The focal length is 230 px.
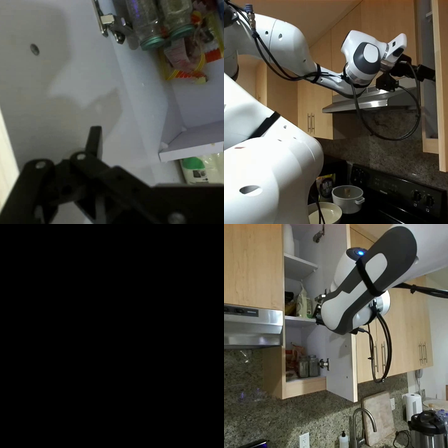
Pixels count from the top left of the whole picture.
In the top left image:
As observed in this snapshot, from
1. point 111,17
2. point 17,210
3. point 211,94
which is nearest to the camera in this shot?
point 17,210

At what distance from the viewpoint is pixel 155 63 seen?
1.700 feet

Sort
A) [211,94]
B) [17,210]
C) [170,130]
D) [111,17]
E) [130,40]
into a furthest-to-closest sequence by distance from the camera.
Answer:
[211,94], [170,130], [130,40], [111,17], [17,210]

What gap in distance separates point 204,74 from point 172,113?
11.1cm

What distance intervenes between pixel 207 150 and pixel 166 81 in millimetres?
241

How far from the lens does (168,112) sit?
504 millimetres

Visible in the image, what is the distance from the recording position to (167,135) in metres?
0.46

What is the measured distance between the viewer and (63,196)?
115 mm

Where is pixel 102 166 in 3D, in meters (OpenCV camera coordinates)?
(-0.004, 0.025, 0.106)

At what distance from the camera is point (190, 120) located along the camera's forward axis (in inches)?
22.44

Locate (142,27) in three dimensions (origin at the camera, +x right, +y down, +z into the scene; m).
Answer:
(0.051, -0.142, 0.378)

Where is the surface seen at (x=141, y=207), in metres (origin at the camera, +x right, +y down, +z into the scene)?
(0.010, 0.031, 0.074)

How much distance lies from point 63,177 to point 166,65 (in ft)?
1.58

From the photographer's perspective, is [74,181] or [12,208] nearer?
[12,208]

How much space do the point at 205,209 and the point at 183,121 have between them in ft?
1.71

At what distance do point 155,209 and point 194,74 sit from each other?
1.545 feet

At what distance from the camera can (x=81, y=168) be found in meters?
0.11

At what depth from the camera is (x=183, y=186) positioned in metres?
0.09

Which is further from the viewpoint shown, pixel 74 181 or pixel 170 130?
pixel 170 130

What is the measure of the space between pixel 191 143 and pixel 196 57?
0.609 feet

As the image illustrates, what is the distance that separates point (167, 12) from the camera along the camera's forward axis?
359 millimetres

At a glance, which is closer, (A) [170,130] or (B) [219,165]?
(B) [219,165]

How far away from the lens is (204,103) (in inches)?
21.57
